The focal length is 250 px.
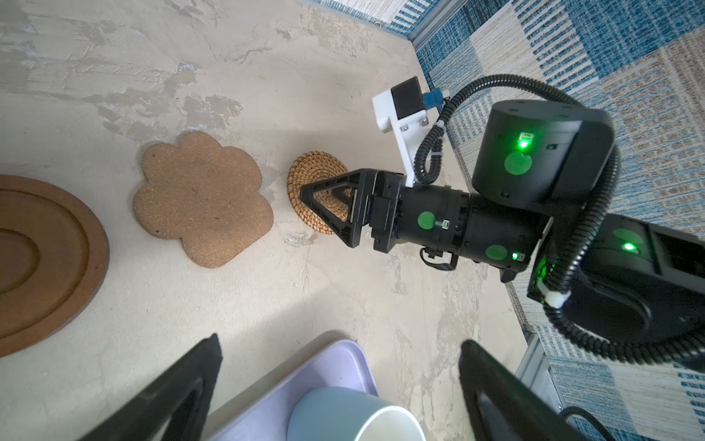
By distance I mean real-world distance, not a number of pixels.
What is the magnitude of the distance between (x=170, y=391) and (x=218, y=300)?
176 mm

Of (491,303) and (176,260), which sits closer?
(176,260)

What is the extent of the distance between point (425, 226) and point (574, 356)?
59.1 centimetres

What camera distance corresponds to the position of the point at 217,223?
0.239m

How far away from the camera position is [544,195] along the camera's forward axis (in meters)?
0.172

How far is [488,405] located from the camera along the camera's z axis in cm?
8.0

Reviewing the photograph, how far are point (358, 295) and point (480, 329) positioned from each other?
11.21 inches

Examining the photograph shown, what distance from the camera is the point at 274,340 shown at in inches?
9.66

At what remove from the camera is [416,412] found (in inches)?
12.56

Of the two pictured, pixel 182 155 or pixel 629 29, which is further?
pixel 629 29

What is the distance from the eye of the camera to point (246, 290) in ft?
0.798

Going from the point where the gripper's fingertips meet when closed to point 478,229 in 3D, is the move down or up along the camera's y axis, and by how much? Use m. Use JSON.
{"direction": "up", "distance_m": 0.038}

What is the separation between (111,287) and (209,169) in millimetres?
119

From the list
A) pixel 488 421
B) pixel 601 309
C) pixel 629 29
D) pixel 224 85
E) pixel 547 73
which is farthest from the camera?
pixel 547 73

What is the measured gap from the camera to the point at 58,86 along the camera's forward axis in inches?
7.99

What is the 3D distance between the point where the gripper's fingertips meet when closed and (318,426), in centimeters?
14.1

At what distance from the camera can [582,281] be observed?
0.507ft

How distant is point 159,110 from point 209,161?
0.065 metres

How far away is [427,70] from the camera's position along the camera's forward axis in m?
0.651

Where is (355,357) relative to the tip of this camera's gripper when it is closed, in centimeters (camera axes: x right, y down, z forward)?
(2.0, 10.4, 18.9)

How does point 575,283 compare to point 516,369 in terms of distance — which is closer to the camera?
point 575,283

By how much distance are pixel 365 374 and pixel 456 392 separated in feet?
0.622

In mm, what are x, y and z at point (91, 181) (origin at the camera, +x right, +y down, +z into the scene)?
(-199, -23, 199)

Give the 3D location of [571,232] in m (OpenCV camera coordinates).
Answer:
(0.152, 0.012, 0.160)

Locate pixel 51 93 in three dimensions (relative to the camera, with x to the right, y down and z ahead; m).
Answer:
(-0.234, -0.091, 0.200)

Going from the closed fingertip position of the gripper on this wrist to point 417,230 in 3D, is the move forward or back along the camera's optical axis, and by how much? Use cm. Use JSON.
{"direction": "forward", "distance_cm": 12.9}

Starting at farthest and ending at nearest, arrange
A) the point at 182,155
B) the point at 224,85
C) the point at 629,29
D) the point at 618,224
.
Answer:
the point at 629,29
the point at 224,85
the point at 182,155
the point at 618,224
